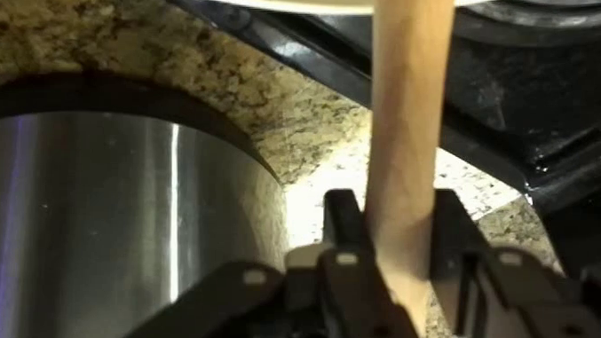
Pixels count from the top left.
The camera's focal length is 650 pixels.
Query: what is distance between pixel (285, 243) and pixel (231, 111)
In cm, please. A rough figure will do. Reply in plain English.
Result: It comes to 9 cm.
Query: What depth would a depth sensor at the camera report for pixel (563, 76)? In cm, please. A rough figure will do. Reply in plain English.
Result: Roughly 32 cm.
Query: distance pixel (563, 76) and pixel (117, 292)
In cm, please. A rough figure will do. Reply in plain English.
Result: It comes to 23 cm.
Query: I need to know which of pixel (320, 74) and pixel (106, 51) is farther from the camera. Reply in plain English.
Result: Farther: pixel (106, 51)
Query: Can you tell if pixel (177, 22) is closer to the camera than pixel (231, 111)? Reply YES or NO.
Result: YES
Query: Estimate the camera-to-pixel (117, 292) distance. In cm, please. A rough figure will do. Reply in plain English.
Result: About 27 cm from the camera.
